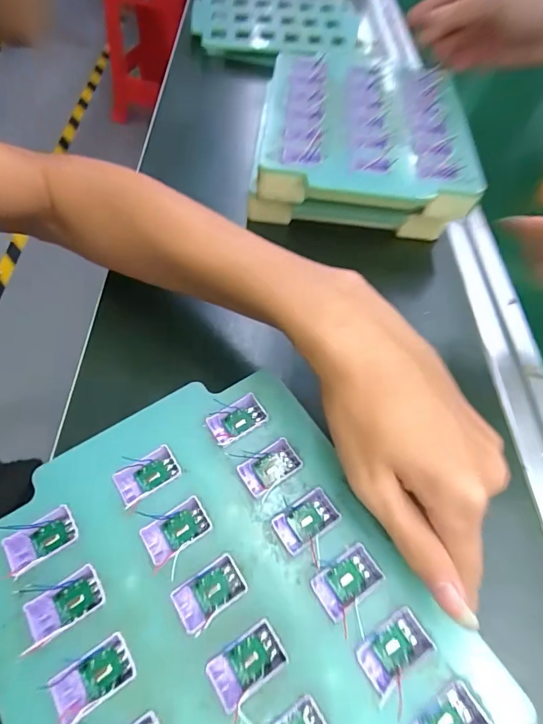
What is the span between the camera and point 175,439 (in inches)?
8.85

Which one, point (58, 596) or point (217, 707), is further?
point (58, 596)

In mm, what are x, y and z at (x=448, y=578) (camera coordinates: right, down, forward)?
(73, 90, 169)

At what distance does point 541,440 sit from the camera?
0.928ft

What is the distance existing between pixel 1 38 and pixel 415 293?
2.454m

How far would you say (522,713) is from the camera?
6.58 inches

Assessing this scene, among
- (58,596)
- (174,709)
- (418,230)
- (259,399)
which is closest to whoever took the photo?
(174,709)

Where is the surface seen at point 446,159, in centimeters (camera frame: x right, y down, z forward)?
(14.2, -16.4, 33.1)

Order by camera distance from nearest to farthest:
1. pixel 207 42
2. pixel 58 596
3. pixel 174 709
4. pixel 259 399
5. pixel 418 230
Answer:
pixel 174 709 < pixel 58 596 < pixel 259 399 < pixel 418 230 < pixel 207 42

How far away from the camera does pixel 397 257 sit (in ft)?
1.311

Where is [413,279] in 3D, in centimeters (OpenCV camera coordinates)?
(14.3, -8.3, 41.0)

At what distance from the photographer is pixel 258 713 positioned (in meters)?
0.165

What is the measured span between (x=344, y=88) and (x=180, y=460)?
14.66 inches

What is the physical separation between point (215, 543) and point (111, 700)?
2.76 inches

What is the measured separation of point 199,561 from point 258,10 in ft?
2.284

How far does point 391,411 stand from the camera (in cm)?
17.2

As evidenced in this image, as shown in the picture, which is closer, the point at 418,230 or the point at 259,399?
the point at 259,399

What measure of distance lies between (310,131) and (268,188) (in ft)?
0.200

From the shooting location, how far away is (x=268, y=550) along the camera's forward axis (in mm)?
195

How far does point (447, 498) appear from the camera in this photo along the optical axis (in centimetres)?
16.4

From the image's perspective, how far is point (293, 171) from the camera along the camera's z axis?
318mm

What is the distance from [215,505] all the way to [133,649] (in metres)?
0.068

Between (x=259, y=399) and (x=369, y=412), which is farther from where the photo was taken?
(x=259, y=399)
